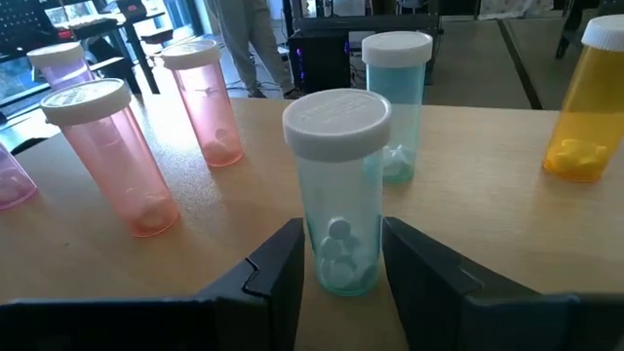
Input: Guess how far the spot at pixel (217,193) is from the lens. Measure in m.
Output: ~0.159 m
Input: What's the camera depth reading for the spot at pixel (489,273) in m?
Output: ~0.067 m
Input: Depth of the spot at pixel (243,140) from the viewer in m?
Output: ~0.201 m
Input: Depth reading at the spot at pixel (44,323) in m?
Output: ~0.035 m
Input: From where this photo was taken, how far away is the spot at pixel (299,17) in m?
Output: ~3.125 m
